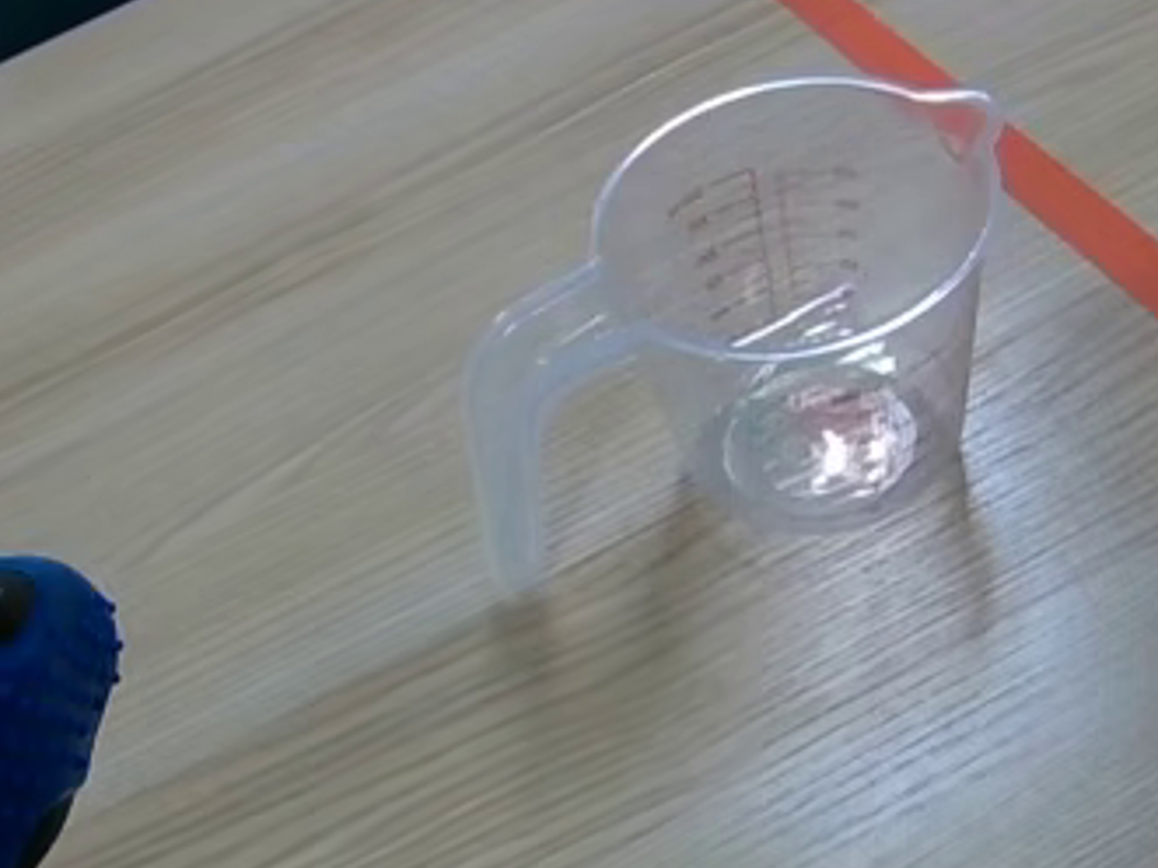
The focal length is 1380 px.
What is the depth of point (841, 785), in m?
0.32
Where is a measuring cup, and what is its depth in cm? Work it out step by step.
Position in the image: (785, 271)
Edges: (698, 107), (781, 526)
Size in the image = sqrt((781 - 698)^2 + (526 - 107)^2) = 427 px
Real size: about 10.7 cm
Depth = focal length * real size / size in the image = 1380 * 10.7 / 427 = 34.6 cm
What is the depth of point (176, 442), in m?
0.44
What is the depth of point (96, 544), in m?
0.42
